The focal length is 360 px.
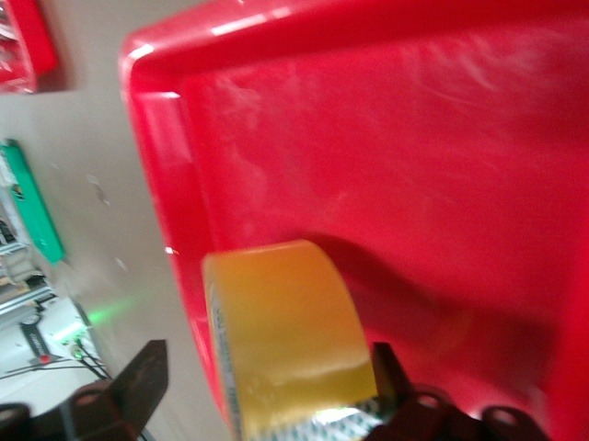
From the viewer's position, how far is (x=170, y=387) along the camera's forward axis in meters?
0.589

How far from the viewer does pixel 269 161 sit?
19.5 centimetres

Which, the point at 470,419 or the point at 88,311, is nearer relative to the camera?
the point at 470,419

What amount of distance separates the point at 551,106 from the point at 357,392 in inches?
4.37

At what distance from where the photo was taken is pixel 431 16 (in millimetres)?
104

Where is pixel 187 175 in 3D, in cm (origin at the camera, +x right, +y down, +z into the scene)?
(-7.8, -3.3, 25.2)

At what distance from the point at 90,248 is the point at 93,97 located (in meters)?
0.377

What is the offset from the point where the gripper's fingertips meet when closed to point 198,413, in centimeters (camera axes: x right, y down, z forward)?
(-13.4, 22.4, 35.7)

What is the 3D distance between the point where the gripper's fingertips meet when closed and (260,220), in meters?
0.085

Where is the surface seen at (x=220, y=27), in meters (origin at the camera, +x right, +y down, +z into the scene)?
(-0.031, -0.078, 0.142)

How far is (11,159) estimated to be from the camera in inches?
31.58

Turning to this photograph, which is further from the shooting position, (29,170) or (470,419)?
(29,170)

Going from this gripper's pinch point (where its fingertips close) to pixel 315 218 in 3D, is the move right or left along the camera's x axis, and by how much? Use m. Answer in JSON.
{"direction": "right", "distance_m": 0.020}

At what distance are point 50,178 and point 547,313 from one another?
80.8 centimetres

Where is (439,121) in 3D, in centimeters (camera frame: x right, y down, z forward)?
(4.9, -3.5, 12.3)

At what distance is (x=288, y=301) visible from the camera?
0.139 meters

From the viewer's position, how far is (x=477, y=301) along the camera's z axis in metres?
0.137

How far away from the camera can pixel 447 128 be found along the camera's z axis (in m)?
0.121

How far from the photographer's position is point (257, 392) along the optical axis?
0.402 feet

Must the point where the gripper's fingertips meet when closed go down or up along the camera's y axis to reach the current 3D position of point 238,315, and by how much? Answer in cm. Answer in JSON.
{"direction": "up", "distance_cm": 2.4}

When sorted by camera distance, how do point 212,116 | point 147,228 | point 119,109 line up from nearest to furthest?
point 212,116, point 119,109, point 147,228

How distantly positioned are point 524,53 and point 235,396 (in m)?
0.140

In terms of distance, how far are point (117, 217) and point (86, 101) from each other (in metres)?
0.142

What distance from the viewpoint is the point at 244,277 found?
0.148 meters

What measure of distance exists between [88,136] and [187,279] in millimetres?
255

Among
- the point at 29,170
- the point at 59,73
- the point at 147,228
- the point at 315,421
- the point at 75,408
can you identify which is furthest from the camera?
the point at 29,170

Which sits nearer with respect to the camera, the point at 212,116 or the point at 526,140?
the point at 526,140
